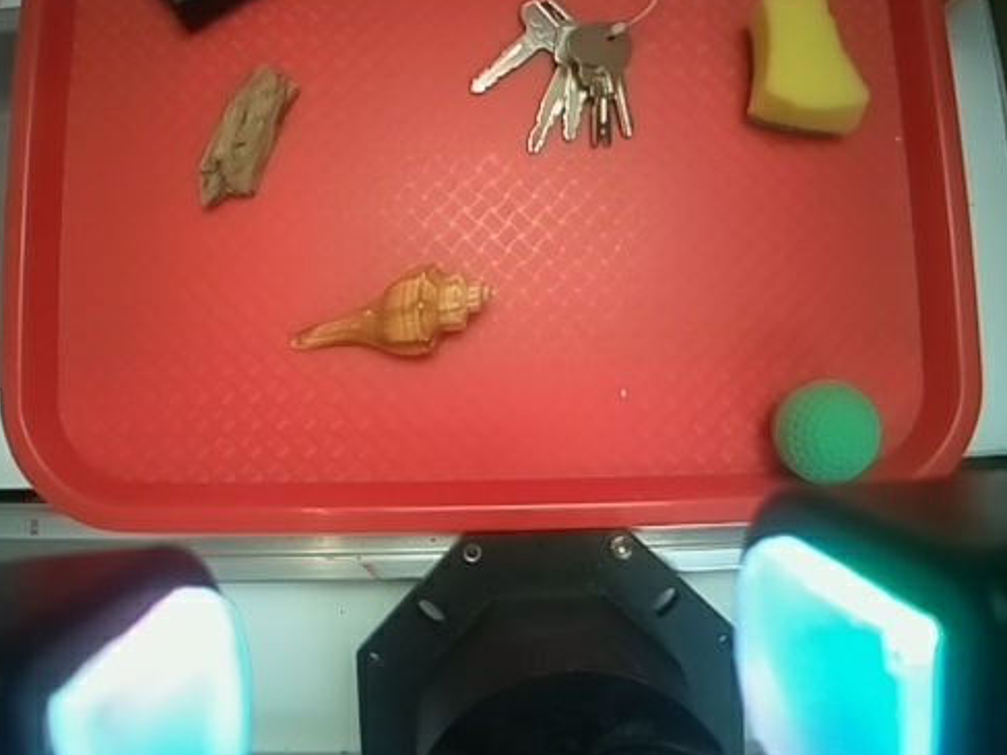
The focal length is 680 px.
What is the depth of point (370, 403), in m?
0.280
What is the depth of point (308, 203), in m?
0.284
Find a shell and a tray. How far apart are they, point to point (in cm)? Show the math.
Shell: pixel (399, 314), depth ≈ 25.6 cm
Tray: pixel (40, 362), depth ≈ 27.2 cm
Offset in the image plane ≈ 15.3 cm
Depth offset = 27.2 - 25.6 = 1.6 cm
Distance = sqrt(offset in the image plane^2 + depth offset^2) = sqrt(15.3^2 + 1.6^2) = 15.4 cm
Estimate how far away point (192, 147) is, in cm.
28.5
